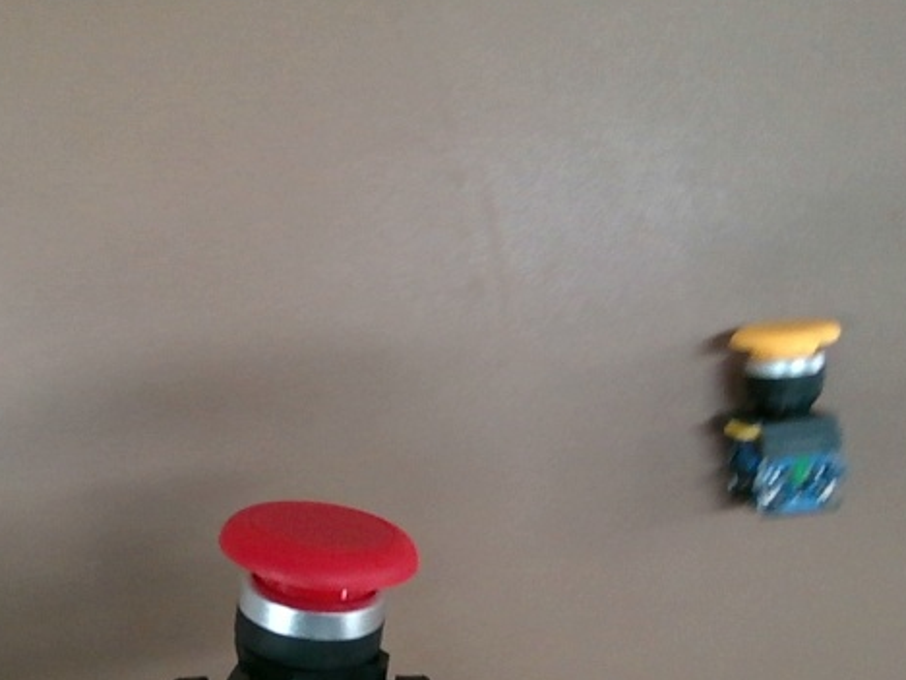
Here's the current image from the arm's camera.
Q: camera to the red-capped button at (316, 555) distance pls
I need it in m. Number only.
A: 0.139
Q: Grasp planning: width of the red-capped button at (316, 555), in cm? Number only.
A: 3.6
